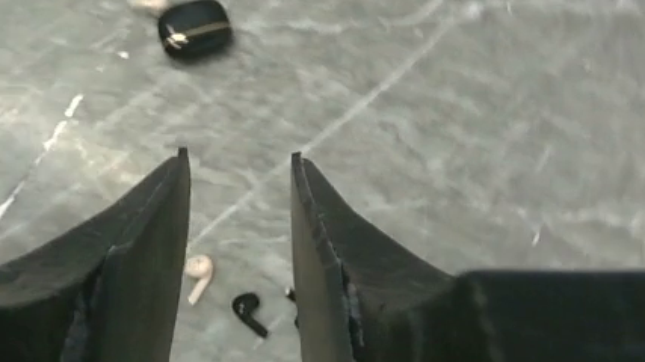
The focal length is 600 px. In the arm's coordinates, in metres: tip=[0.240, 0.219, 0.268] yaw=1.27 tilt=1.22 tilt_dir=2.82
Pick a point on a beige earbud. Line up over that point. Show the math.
Beige earbud: at (198, 267)
Where the gripper would land: (229, 261)
Error right in the picture ≈ -0.021 m
Error up in the picture ≈ -0.004 m
Picture right, in the arm's axes = (cos(yaw), sin(yaw)) = (cos(1.27), sin(1.27)) = (0.296, 0.955)
Picture up, in the arm's axes = (-sin(yaw), cos(yaw)) = (-0.955, 0.296)
Move = error right × picture right + error up × picture up = -0.021 × (0.296, 0.955) + (-0.004) × (-0.955, 0.296) = (-0.002, -0.021) m
Target = tip + move = (0.240, 0.219) + (-0.002, -0.021) = (0.238, 0.198) m
Length of the move = √((-0.002)² + (-0.021)²) = 0.021 m
Lined up to begin with (within 0.02 m)? 0.021 ≥ 0.02, so no
